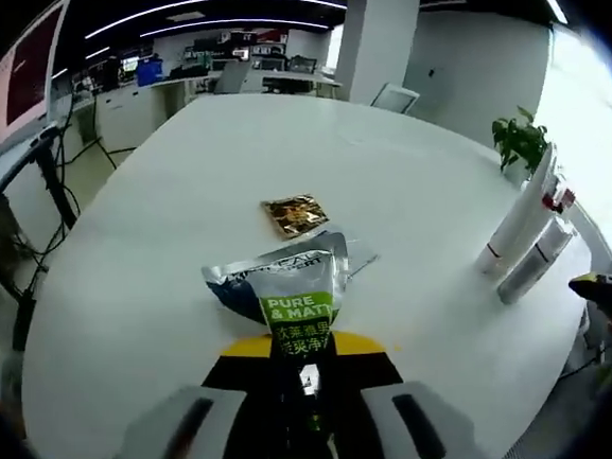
[request] Which is nearer to the camera, would you say: the small packet located at <294, 215> or the white desk located at <378, 180>?
[reply] small packet
[request] Which is nearer to the camera, would you say: the pouch located at <287, 292> or the table located at <165, 212>?
[reply] pouch
[request] Which is nearer to the camera, would you say: pixel <144, 230> or pixel <190, 319>?
[reply] pixel <190, 319>
